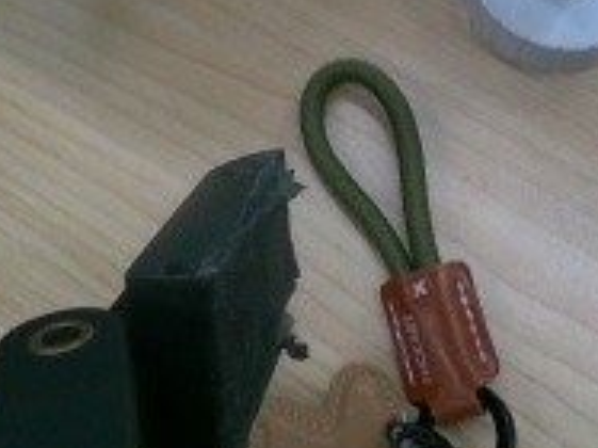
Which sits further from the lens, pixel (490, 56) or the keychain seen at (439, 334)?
pixel (490, 56)
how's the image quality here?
It's soft and low-res, with dim, fairly even lighting, but the main objects are still recognisable.
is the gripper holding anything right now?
No, nothing appears to be held by the dark jaw in view.
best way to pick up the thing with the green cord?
Grab it by the cord loop or across the sides of the brown leather tag, since the cord is likely to flex.
